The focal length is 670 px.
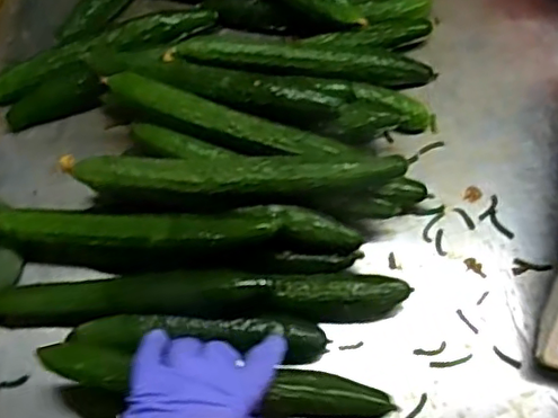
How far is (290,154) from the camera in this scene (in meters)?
0.571

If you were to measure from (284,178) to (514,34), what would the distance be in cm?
33.7

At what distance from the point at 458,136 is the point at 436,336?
21.0cm

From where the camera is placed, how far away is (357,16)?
0.665 metres

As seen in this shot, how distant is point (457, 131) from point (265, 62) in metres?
0.205

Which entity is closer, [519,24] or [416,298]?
[416,298]

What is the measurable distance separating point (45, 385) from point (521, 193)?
0.467 meters

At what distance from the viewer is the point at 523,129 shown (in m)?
0.670

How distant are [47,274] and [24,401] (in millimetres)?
114

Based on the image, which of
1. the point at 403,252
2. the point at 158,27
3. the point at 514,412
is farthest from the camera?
the point at 158,27

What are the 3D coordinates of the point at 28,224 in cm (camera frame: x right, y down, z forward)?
(-21.8, 1.4, 57.3)

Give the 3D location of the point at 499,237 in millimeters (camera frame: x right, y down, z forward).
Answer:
(202, 27, 616)

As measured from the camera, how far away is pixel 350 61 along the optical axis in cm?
64.9

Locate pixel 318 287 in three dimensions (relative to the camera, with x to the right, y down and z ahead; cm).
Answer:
(3.3, 6.7, 55.7)

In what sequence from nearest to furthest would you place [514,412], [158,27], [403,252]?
1. [514,412]
2. [403,252]
3. [158,27]

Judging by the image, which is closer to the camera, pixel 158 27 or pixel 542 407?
pixel 542 407

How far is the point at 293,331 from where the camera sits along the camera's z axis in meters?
0.546

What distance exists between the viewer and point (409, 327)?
0.577 m

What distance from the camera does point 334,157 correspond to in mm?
565

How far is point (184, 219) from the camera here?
0.554 metres

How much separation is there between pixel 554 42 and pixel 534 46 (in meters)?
0.023

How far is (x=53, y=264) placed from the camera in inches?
23.82

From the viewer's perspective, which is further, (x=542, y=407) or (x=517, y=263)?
(x=517, y=263)
